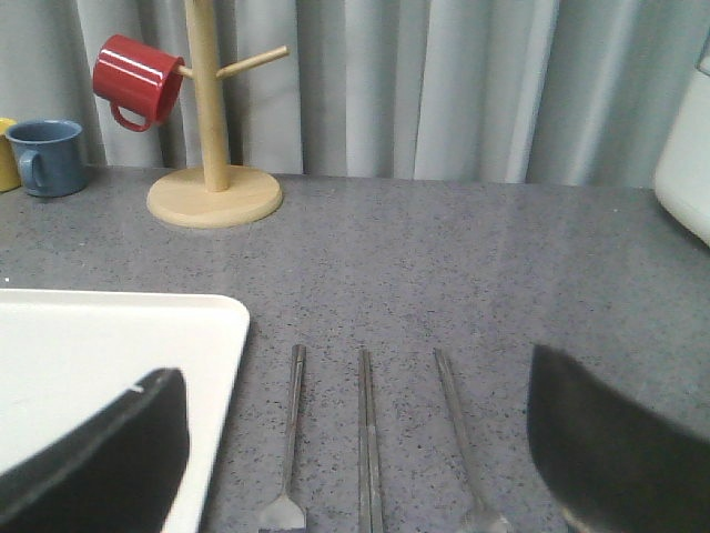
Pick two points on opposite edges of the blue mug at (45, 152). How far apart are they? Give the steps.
Physical span ≈ 8.8 cm
Edges: (42, 120), (50, 195)
Apparent span = √((50 - 42)² + (195 - 120)²) = 75 px
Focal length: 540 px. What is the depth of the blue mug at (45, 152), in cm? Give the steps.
Distance = focal length × physical span / apparent span = 540 × 8.8 / 75 = 63.4 cm
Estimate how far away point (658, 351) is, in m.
0.43
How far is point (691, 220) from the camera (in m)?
0.56
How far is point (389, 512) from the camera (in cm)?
30.2
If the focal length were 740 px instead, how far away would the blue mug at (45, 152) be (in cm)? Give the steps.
Distance = focal length × physical span / apparent span = 740 × 8.8 / 75 = 86.8 cm
